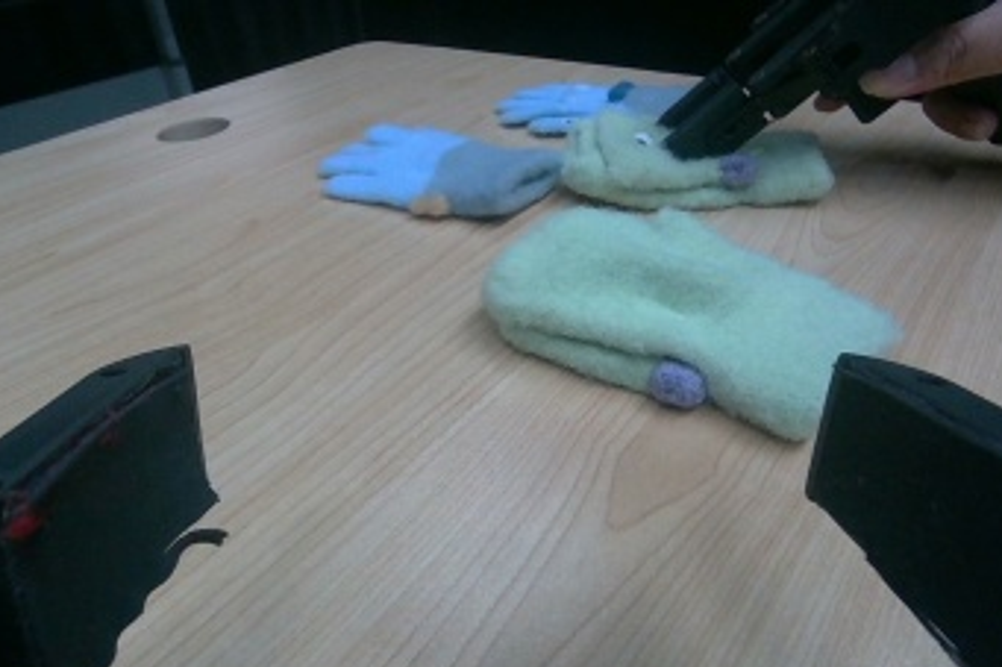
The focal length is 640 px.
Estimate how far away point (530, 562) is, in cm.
14.7
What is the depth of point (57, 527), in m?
0.064
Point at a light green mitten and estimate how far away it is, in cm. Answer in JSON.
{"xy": [621, 168], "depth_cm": 27.2}
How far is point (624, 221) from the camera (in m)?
0.218
